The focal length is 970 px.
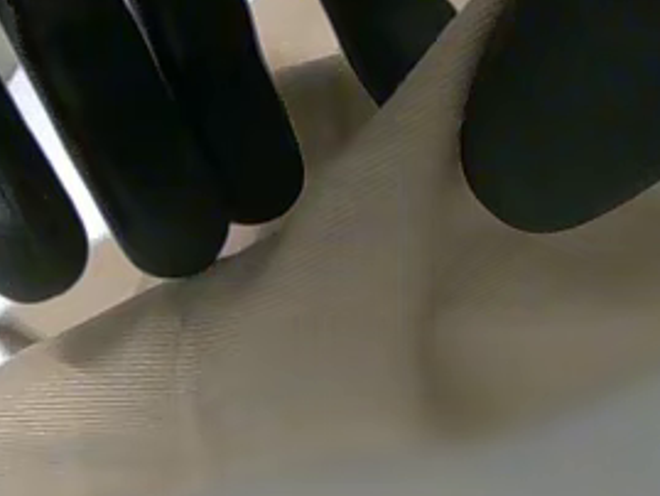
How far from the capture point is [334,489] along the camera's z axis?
19.1 centimetres

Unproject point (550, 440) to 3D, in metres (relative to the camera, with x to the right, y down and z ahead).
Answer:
(0.037, 0.033, 0.165)

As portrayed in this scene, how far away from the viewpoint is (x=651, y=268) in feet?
0.54

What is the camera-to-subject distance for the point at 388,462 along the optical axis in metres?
0.18

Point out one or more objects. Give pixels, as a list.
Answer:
- hem (87, 428)

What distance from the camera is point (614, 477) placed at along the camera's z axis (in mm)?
154

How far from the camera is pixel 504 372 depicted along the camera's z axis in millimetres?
174

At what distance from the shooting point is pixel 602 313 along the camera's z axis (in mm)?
167

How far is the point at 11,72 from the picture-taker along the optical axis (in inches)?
22.40

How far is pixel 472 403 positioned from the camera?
0.18 metres
